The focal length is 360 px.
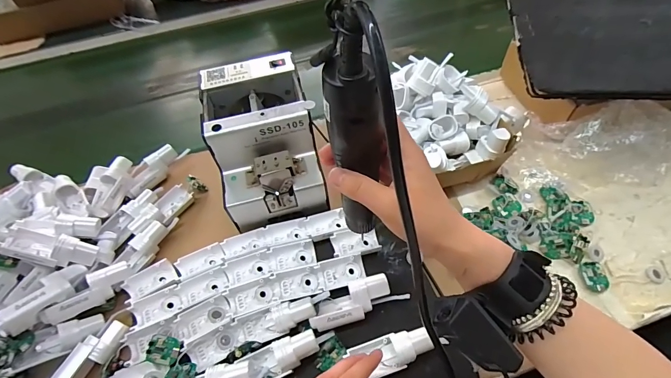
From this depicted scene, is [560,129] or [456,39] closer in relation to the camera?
[560,129]

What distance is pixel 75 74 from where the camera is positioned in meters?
0.83

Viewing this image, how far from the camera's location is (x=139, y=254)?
0.46 m

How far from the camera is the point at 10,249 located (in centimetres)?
40.0

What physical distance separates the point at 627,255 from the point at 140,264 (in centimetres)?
60.8

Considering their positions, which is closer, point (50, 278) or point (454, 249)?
point (454, 249)

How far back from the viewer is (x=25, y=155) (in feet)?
2.70

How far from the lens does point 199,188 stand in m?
0.53

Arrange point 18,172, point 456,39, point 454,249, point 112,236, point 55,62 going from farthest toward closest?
point 456,39 > point 55,62 > point 18,172 > point 112,236 > point 454,249

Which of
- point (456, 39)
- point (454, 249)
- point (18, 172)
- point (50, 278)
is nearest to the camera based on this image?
point (454, 249)

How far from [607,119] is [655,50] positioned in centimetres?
10.4

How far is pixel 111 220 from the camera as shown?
0.49m

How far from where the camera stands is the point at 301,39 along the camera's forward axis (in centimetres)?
101.0

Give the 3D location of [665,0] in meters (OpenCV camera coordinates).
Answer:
(0.462, -0.263, 0.503)

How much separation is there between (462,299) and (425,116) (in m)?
0.32

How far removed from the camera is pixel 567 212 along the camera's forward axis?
1.532 ft

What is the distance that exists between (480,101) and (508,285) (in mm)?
299

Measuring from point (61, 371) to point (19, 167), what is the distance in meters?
0.34

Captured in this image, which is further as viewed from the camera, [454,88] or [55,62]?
[55,62]

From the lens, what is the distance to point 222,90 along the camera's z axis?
0.47 m

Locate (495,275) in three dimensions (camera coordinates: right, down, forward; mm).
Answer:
(117, 64, 264)

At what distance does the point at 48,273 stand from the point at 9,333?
0.229ft

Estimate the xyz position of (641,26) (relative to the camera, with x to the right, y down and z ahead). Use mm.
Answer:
(417, -222, 490)
